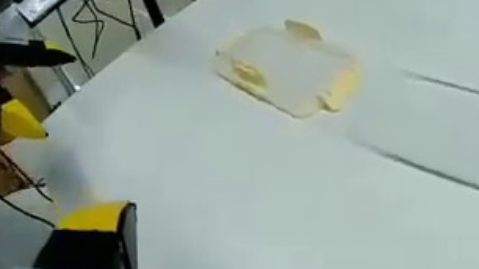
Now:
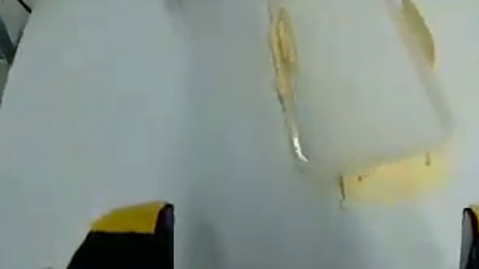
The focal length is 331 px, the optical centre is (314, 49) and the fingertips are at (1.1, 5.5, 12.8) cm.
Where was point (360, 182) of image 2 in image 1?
[331, 95]
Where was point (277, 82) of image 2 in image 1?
[256, 94]
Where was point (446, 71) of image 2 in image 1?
[332, 37]
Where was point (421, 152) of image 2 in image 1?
[347, 70]
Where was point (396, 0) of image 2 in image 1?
[280, 27]
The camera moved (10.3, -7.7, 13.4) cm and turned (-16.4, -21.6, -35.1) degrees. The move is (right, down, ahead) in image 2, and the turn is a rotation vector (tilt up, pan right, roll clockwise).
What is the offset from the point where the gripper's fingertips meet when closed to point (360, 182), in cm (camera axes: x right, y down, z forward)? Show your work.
Match in image 1: (331, 95)
Lens distortion: small
With the camera's turn undone = (331, 95) rotated by (16.4, 21.6, 35.1) degrees = (454, 46)
Parallax in y = 46 - 182 = -136 px
Pixels from centre = 46 - 49 = -3 px
Depth = (focal length * move down - pixels from centre * move ahead) / parallax = (331 * (-7.7) - (-3) * 13.4) / (-136) = (-2548.7 - (-40.2)) / (-136) = -2508.5 / (-136) = 18.4 cm
Right of the camera: about 2.8 cm
Down from the camera: about 7.9 cm
Offset = (right, down, depth) - fingertips = (2.8, 7.9, 18.4) - (1.1, 5.5, 12.8) = (1.7, 2.4, 5.6) cm
Between the fingers? no
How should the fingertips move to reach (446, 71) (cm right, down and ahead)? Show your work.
Match in image 1: (332, 37)
Lens distortion: small
With the camera's turn undone = (332, 37) rotated by (16.4, 21.6, 35.1) degrees = (499, -6)
Parallax in y = -6 - 71 = -77 px
Pixels from centre = -6 - 49 = -55 px
Depth = (focal length * move down - pixels from centre * move ahead) / parallax = (331 * (-7.7) - (-55) * 13.4) / (-77) = (-2548.7 - (-737)) / (-77) = -1811.7 / (-77) = 23.5 cm
Right of the camera: about 10.0 cm
Down from the camera: about 1.6 cm
Offset = (right, down, depth) - fingertips = (10.0, 1.6, 23.5) - (1.1, 5.5, 12.8) = (8.9, -3.9, 10.7) cm
Between the fingers? no
